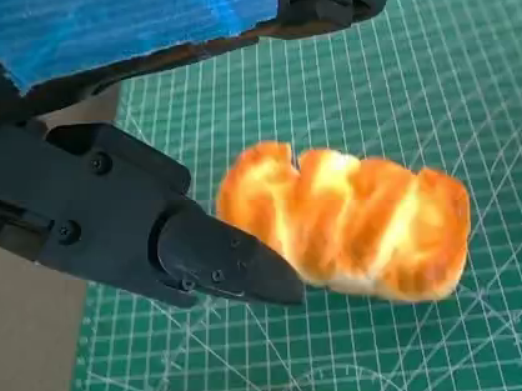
Input: Teleop here, how wide is the bread at x=370, y=227 so I can set the jaws?
1) 58mm
2) 114mm
3) 439mm
4) 224mm
Output: 1
Input: How long is the bread at x=370, y=227 in actual size?
1) 45mm
2) 70mm
3) 167mm
4) 108mm
Output: 4
Input: what depth is the bread at x=370, y=227 at
1) 197mm
2) 553mm
3) 330mm
4) 927mm
Output: 1
